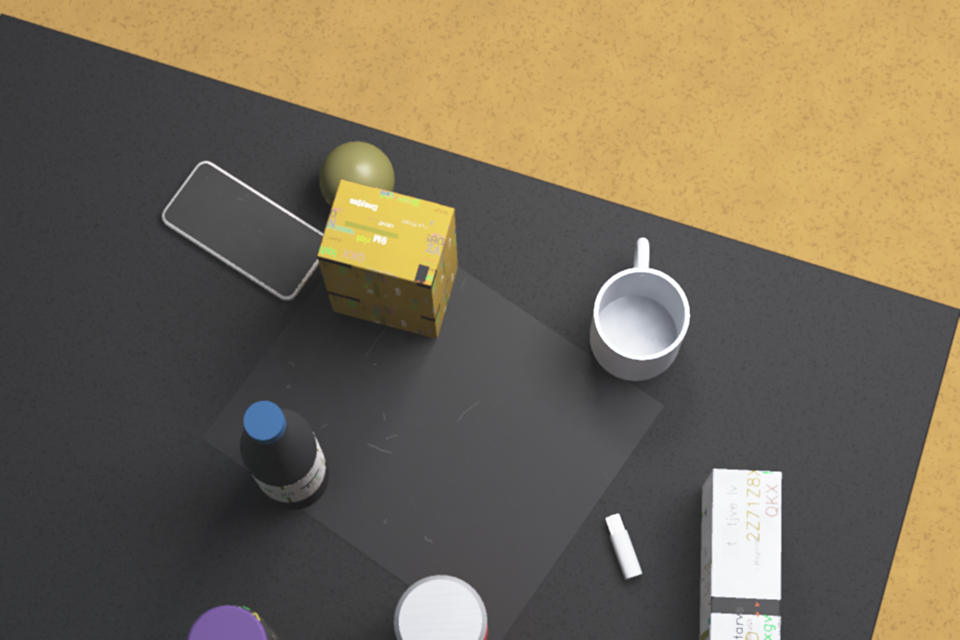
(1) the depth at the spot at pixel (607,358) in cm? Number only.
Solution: 162
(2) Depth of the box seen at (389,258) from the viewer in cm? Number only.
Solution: 151
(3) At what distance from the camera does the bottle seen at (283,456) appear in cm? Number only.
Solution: 147
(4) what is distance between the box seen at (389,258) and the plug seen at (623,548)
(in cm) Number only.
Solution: 33
